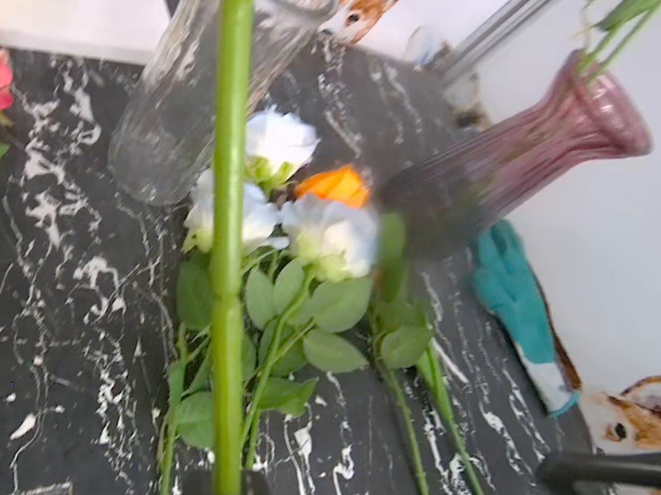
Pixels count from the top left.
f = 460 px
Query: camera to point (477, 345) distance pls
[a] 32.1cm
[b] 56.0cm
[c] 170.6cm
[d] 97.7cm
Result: b
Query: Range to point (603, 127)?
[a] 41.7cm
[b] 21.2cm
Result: a
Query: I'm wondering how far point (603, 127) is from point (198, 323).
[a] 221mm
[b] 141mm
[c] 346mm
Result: c
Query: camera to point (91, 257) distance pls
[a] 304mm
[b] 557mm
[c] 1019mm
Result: a
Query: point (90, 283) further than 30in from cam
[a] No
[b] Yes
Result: a
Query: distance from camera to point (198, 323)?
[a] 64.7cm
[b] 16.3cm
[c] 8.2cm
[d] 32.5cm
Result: d
